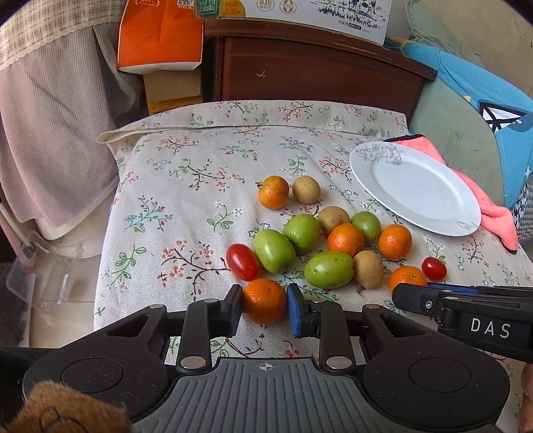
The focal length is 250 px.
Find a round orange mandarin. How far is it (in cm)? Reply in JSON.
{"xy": [264, 300], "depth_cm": 14.6}
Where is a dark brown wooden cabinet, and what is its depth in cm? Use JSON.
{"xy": [316, 73], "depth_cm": 37.0}
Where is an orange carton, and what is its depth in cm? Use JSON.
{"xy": [157, 37], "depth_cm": 32.3}
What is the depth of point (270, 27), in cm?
28.5
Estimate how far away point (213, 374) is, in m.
0.06
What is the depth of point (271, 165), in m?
0.29
